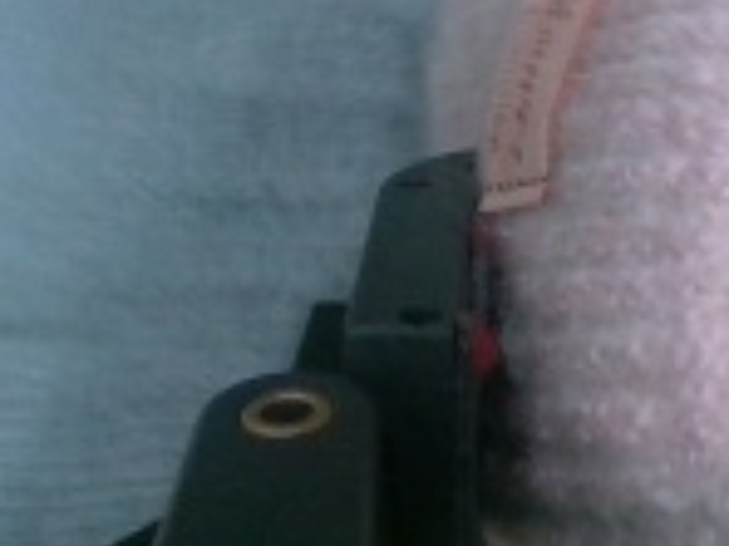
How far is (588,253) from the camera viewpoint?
0.286 ft

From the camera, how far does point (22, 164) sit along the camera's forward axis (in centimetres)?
18.0

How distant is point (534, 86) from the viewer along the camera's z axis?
97mm

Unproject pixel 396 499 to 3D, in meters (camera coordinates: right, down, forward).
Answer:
(0.003, 0.016, 0.079)

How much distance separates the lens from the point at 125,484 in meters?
0.16

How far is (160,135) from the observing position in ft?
0.57

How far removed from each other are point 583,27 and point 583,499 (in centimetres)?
4.2

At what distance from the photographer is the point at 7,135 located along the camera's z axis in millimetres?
182

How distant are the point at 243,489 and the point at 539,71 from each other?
0.05 metres

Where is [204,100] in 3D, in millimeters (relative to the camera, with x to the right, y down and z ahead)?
(-25, -27, 172)

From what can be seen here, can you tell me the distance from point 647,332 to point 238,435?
0.03 meters

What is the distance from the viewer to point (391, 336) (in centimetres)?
7.6

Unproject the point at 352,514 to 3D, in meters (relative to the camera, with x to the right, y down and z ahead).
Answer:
(0.000, 0.014, 0.064)

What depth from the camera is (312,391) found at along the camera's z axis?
0.251 feet

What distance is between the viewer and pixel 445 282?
82 millimetres
